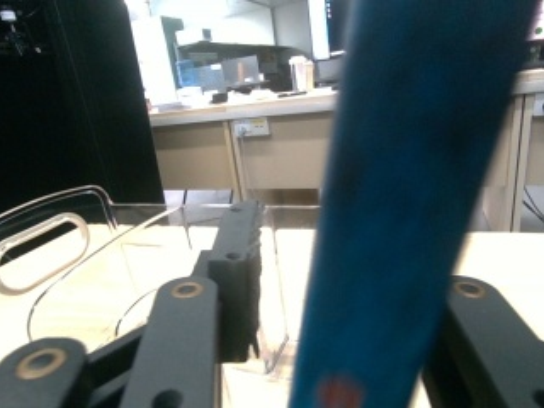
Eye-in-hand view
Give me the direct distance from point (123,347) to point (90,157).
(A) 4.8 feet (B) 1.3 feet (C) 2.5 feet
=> A
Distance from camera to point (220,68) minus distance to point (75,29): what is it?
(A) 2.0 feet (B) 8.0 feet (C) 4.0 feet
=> B
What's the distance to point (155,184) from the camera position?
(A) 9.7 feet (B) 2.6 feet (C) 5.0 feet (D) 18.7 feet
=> C
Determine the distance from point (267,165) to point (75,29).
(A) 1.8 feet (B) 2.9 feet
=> B
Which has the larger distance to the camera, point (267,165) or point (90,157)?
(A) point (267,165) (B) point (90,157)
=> A
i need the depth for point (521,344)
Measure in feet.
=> 0.2 feet.
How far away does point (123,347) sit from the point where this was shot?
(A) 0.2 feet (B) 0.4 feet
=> A
